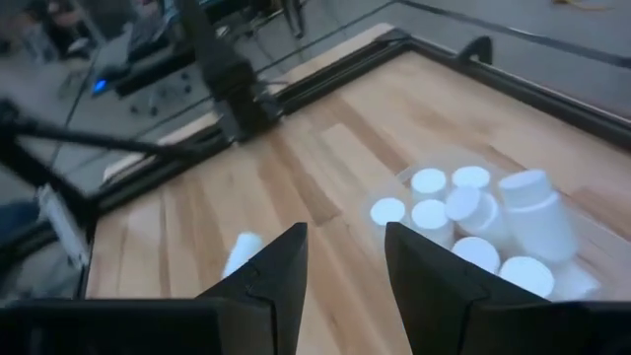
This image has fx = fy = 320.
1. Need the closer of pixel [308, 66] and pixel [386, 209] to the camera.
Pixel [386, 209] is closer to the camera.
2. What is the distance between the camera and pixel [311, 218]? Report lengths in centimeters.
About 45.3 cm.
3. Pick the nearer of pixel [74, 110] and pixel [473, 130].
Going with pixel [473, 130].
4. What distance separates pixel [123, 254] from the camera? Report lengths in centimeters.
The camera is 52.6 cm from pixel [123, 254].
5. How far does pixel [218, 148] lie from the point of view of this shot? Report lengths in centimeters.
I'd say 63.8 cm.
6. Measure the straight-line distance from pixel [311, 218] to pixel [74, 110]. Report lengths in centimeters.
~448.2 cm
